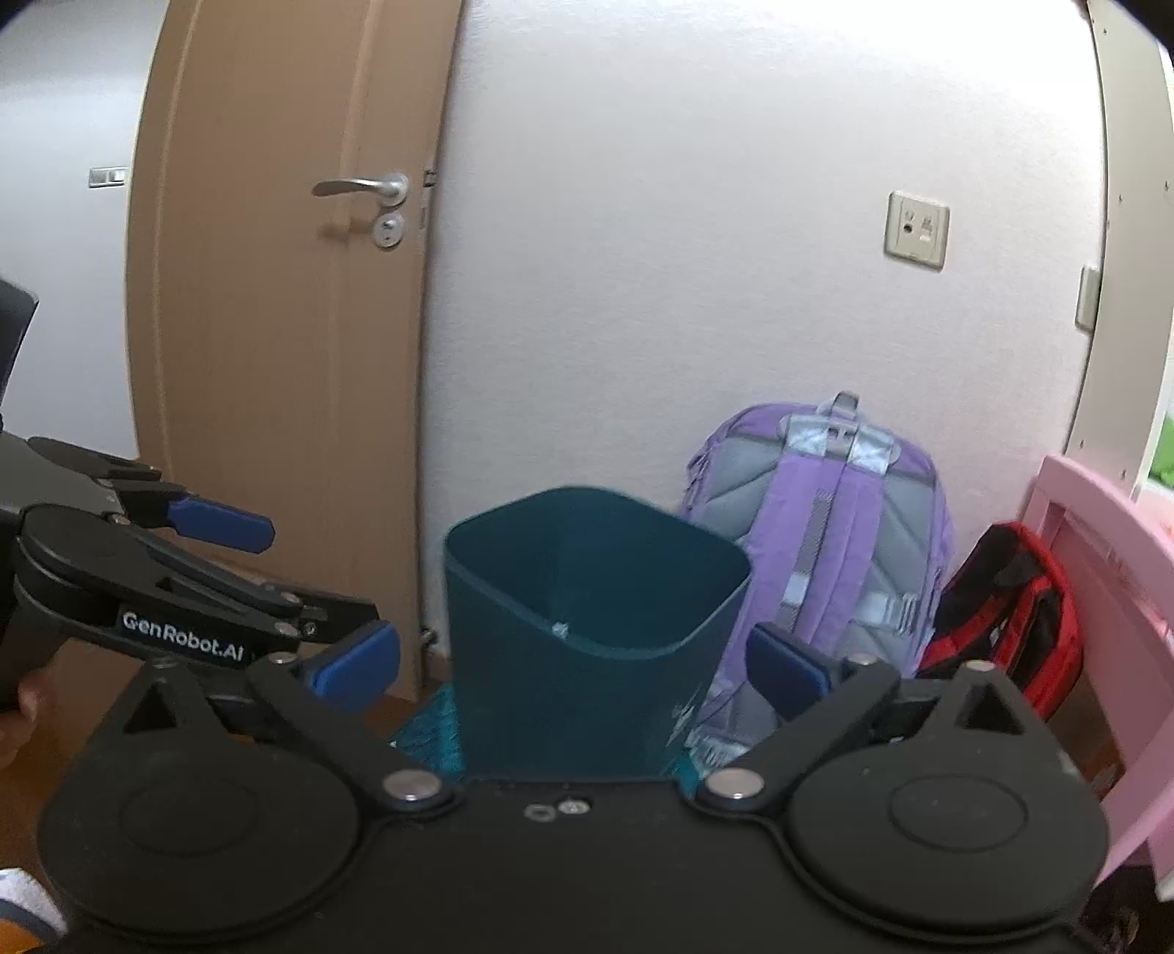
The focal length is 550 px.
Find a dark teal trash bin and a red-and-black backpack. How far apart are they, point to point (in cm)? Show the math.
Dark teal trash bin: pixel (593, 610), depth ≈ 59.2 cm
Red-and-black backpack: pixel (1009, 610), depth ≈ 46.9 cm
Gap across the image ≈ 47.3 cm
Depth gap = 59.2 − 46.9 = 12.3 cm
Total distance = √(gap across the image² + depth gap²) = √(47.3² + 12.3²) = 48.9 cm
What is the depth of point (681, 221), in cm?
65.5
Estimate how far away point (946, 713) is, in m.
0.066
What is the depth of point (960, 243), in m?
0.509
